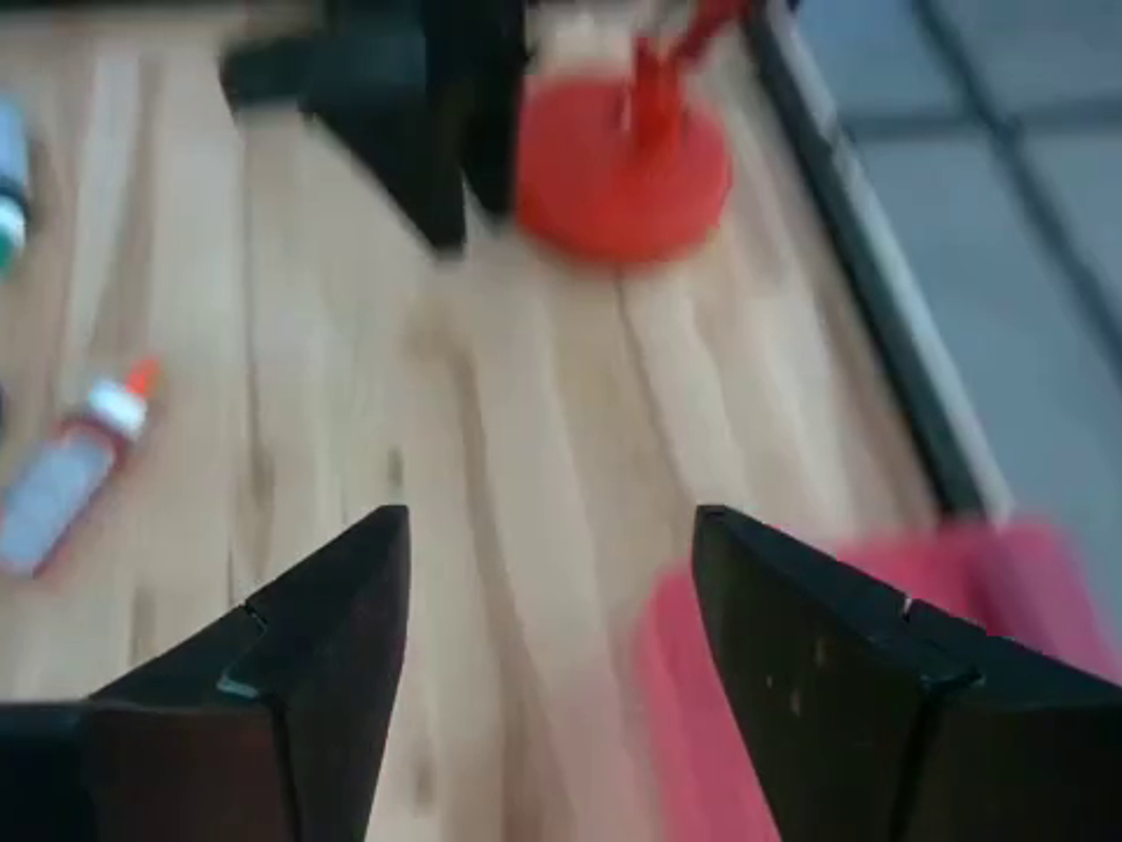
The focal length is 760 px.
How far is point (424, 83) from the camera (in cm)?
22.2
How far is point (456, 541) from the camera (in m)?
0.38
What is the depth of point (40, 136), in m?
0.47
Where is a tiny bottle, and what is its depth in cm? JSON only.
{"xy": [19, 529], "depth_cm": 33.3}
